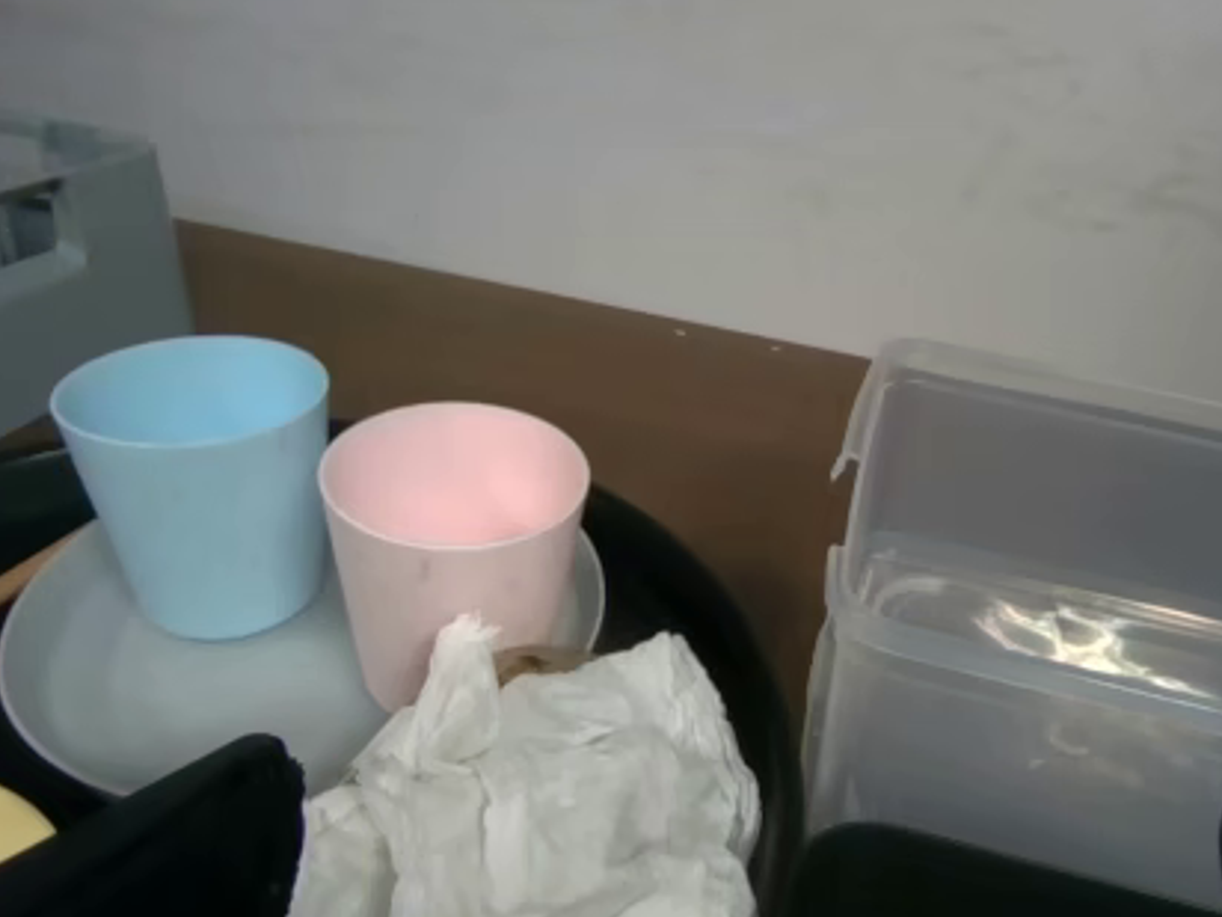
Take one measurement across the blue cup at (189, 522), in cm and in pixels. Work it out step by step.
Real size ≈ 10.3 cm
Edge pixels: (189, 339), (189, 636)
Apparent size = 636 - 339 = 297 px
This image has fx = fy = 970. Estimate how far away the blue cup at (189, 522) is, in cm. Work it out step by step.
Distance = focal length · real size / apparent size = 970 · 10.3 / 297 = 33.6 cm
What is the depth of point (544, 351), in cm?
57.3
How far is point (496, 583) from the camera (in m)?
0.262
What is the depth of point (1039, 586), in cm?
41.3
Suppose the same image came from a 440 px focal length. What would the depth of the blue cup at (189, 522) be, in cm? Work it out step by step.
Distance = focal length · real size / apparent size = 440 · 10.3 / 297 = 15.3 cm
